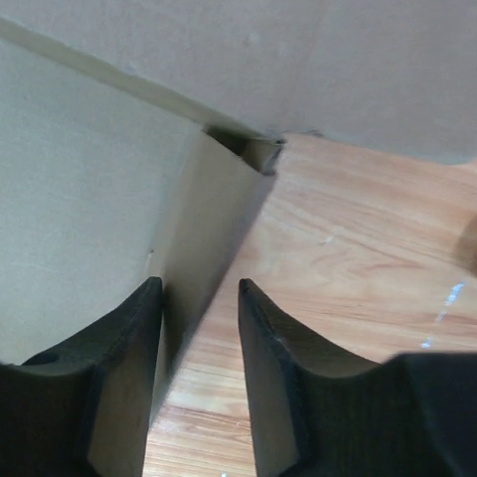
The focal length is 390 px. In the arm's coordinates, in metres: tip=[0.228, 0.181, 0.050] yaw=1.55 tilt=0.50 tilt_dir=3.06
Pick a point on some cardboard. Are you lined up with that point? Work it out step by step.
Cardboard: pixel (402, 77)
Where the gripper would land: (186, 286)
Gap right in the image ≈ 0.088 m
Gap up in the image ≈ 0.077 m
Image right, in the arm's axes = (cos(yaw), sin(yaw)) = (cos(1.55), sin(1.55)) = (0.021, 1.000)
Image up, in the arm's axes = (-sin(yaw), cos(yaw)) = (-1.000, 0.021)
Move = gap right × image right + gap up × image up = 0.088 × (0.021, 1.000) + 0.077 × (-1.000, 0.021) = (-0.075, 0.090) m
New position = tip + move = (0.228, 0.181) + (-0.075, 0.090) = (0.153, 0.271) m
Length of the move = √((-0.075)² + 0.090²) = 0.117 m
Lined up (within 0.02 m)? 0.117 ≥ 0.02, so no
